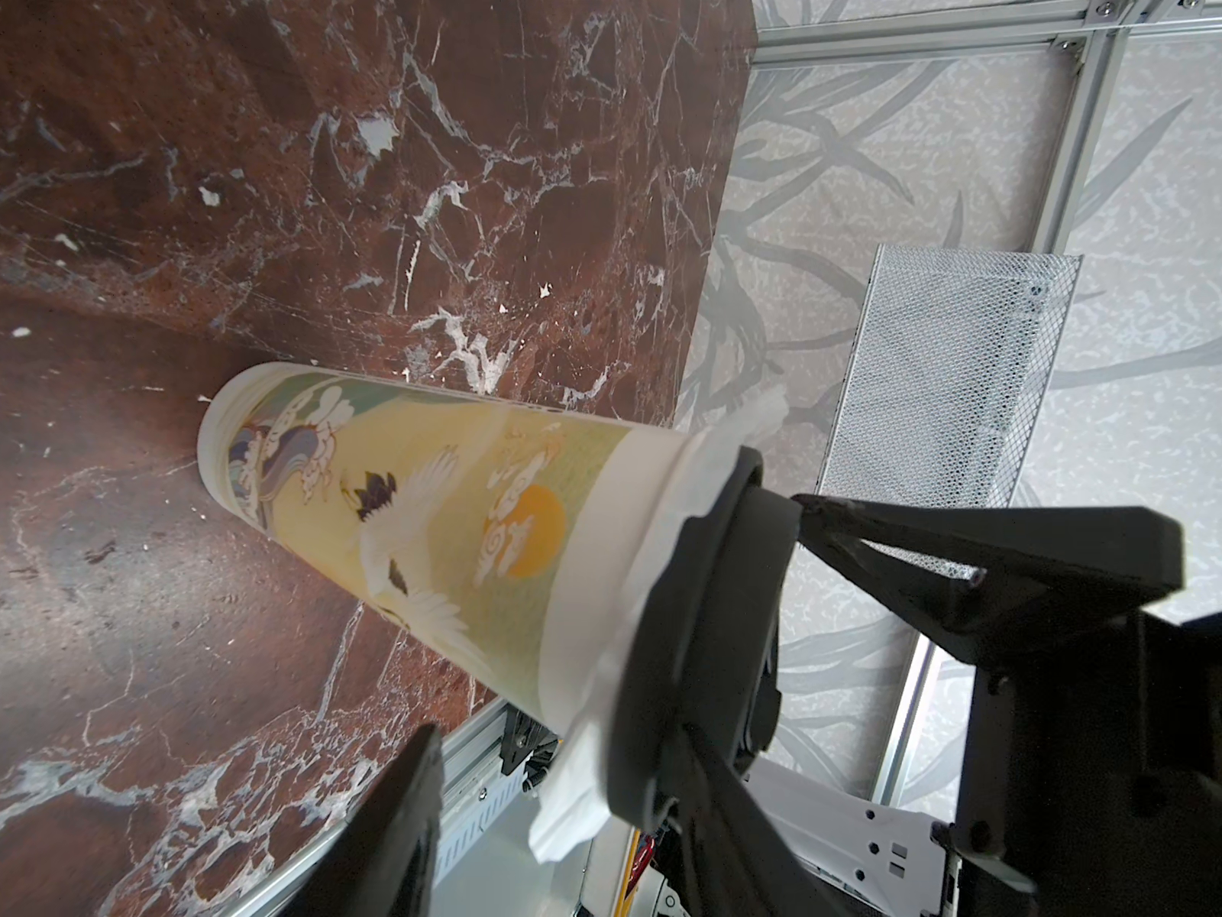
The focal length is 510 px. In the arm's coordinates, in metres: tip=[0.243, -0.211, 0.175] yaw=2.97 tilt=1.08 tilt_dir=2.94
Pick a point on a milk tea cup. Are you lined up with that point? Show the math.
Milk tea cup: at (426, 508)
Where the gripper would land if lowered straight down: (559, 747)
Gap right in the picture ≈ 0.024 m (measured in the arm's xy plane; from this camera angle, the point appears left of the landing spot)
Gap up in the picture ≈ 0.020 m
Picture right, in the arm's axes = (cos(yaw), sin(yaw)) = (cos(2.97), sin(2.97)) = (-0.985, 0.171)
Picture up, in the arm's axes = (-sin(yaw), cos(yaw)) = (-0.171, -0.985)
Move = gap right * picture right + gap up * picture up = 0.024 * (-0.985, 0.171) + 0.020 * (-0.171, -0.985) = (-0.027, -0.016) m
Goal = tip + move = (0.243, -0.211) + (-0.027, -0.016) = (0.216, -0.227) m
Length of the move = sqrt((-0.027)^2 + (-0.016)^2) = 0.031 m
Lined up (within 0.02 m)? 0.031 >= 0.02, so no
